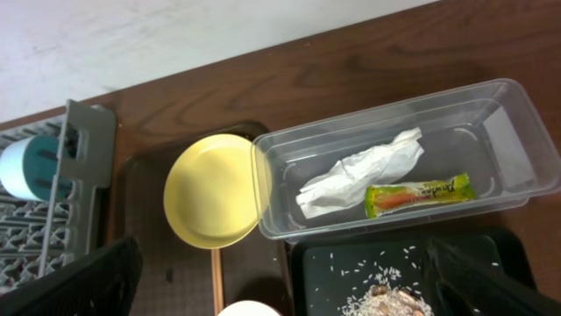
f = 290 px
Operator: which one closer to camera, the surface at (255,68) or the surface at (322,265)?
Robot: The surface at (322,265).
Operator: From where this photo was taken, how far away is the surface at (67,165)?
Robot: About 18.3 inches.
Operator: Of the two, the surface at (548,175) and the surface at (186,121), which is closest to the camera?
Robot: The surface at (548,175).
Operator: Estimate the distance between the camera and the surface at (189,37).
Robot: About 19.5 inches.
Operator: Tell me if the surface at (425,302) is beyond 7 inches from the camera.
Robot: Yes.
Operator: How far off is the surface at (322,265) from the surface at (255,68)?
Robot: About 14.1 inches.
